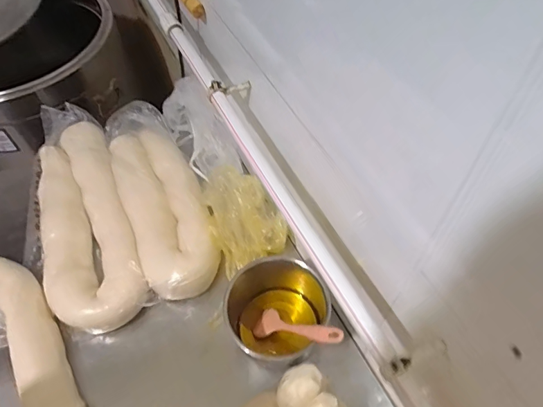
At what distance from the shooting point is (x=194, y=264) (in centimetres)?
63.1

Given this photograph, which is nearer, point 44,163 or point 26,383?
point 26,383

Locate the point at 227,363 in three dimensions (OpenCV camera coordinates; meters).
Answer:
(-0.066, 0.240, 0.625)

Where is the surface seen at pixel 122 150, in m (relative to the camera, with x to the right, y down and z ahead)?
(-0.267, -0.095, 0.750)

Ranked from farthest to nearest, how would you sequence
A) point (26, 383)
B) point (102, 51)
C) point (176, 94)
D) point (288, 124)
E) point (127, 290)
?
1. point (102, 51)
2. point (176, 94)
3. point (288, 124)
4. point (127, 290)
5. point (26, 383)

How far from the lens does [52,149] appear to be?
0.771m

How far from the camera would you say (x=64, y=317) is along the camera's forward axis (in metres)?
0.602

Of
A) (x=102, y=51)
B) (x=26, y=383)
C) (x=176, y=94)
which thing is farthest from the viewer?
(x=102, y=51)

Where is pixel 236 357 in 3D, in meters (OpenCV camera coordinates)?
(-0.053, 0.231, 0.627)

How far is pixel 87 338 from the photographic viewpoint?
61.5 centimetres

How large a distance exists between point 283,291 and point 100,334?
0.914ft

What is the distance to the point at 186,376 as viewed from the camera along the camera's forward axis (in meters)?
0.614

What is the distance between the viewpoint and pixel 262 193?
2.071ft

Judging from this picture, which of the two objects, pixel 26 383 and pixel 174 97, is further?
pixel 174 97

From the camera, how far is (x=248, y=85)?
1.875 feet

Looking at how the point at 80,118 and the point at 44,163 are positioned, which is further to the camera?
the point at 80,118

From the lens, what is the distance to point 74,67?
914 mm

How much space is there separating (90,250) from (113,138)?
238mm

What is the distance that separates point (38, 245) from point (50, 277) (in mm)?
94

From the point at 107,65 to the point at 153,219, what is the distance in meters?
0.515

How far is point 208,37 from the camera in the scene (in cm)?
71.0

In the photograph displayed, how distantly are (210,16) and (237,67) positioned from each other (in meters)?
0.140

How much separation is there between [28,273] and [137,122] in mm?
314
